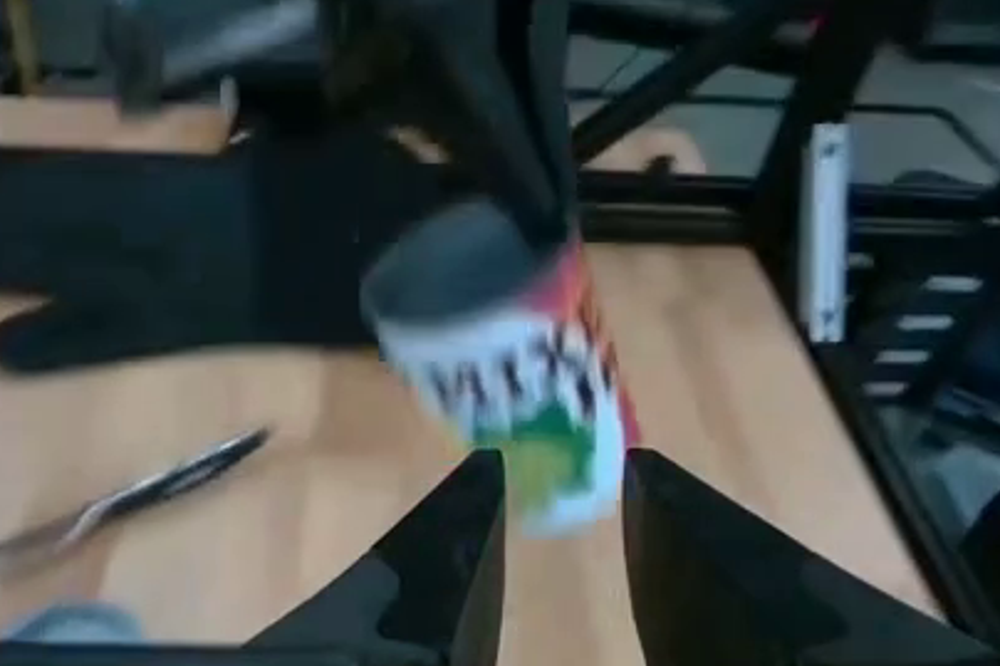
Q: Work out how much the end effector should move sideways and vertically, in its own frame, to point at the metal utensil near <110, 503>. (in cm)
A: It's 19.8 cm left and 15.7 cm down.
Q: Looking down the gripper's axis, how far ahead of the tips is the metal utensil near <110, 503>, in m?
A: Estimated 0.248 m.
